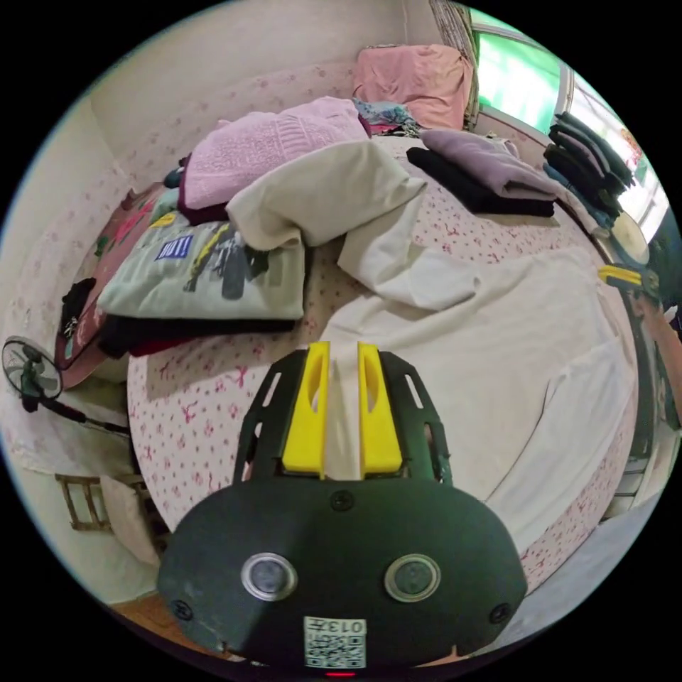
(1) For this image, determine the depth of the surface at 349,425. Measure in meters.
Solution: 0.174m
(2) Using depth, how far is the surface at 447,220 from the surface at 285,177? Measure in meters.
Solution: 0.275m
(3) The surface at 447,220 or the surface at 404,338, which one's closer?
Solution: the surface at 404,338
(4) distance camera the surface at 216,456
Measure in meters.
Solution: 0.179m
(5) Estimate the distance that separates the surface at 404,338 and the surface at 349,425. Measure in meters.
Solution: 0.099m
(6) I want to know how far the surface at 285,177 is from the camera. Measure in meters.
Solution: 0.126m
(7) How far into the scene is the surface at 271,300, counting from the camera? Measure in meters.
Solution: 0.171m
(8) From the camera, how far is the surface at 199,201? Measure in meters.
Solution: 0.143m
